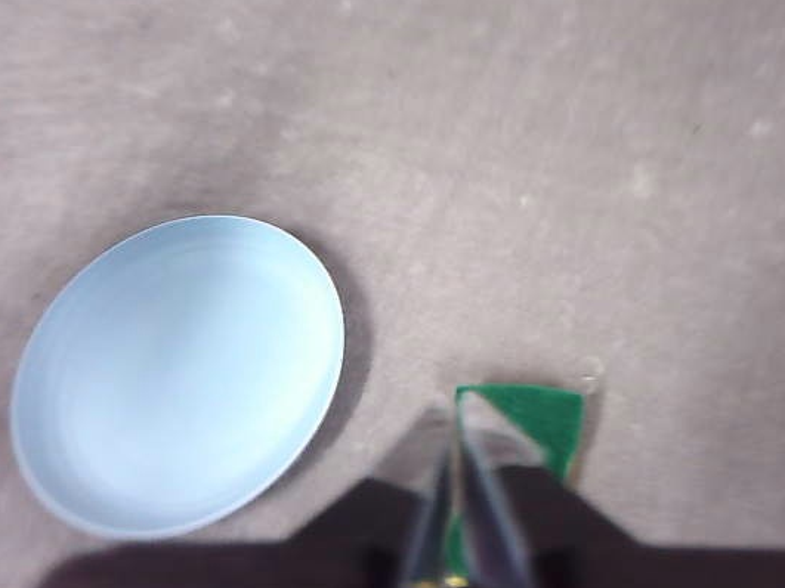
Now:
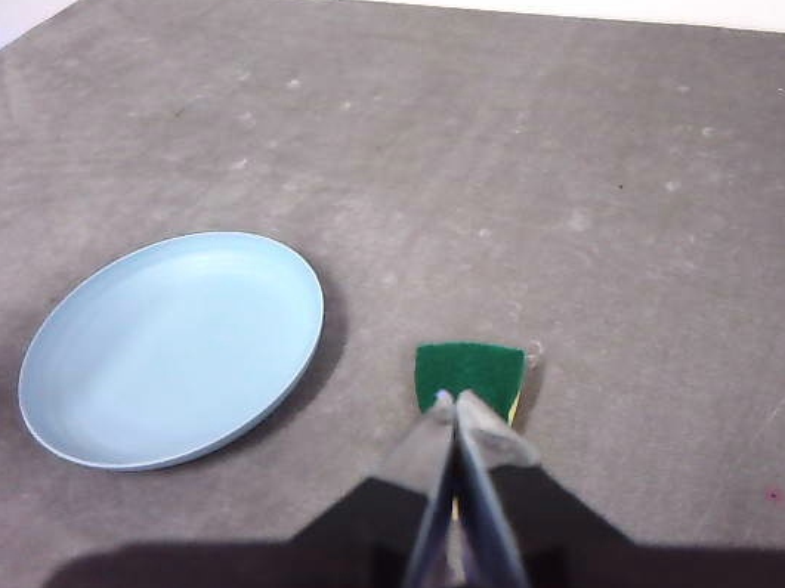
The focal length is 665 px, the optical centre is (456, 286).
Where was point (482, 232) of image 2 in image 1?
[524, 200]
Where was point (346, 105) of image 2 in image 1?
[347, 5]
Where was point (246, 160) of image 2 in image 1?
[232, 93]
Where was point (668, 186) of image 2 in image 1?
[756, 129]
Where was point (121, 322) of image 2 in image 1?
[117, 331]
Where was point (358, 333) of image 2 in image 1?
[386, 344]
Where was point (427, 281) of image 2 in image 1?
[462, 272]
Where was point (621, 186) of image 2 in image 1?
[695, 129]
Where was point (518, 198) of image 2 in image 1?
[566, 149]
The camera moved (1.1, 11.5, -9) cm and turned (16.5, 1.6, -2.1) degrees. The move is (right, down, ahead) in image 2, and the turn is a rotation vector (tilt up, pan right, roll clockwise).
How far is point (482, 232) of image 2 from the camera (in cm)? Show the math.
Same point in image 1: (524, 200)
Lens distortion: small
Corrected for the turn = (524, 200) rotated by (-16.5, -1.6, 2.1) degrees = (505, 395)
Disparity in y = 395 - 232 = 163 px
Pixels from centre = 395 - 286 = 109 px
Depth = (focal length * move down - pixels from centre * move ahead) / disparity = (665 * 11.5 - 109 * (-9)) / 163 = (7647.5 - (-981)) / 163 = 8628.5 / 163 = 52.9 cm
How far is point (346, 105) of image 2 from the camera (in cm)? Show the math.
Same point in image 1: (347, 5)
Lens distortion: small
Corrected for the turn = (347, 5) rotated by (-16.5, -1.6, 2.1) degrees = (343, 207)
Disparity in y = 207 - 105 = 102 px
Pixels from centre = 207 - 286 = -79 px
Depth = (focal length * move down - pixels from centre * move ahead) / disparity = (665 * 11.5 - (-79) * (-9)) / 102 = (7647.5 - 711) / 102 = 6936.5 / 102 = 68.0 cm
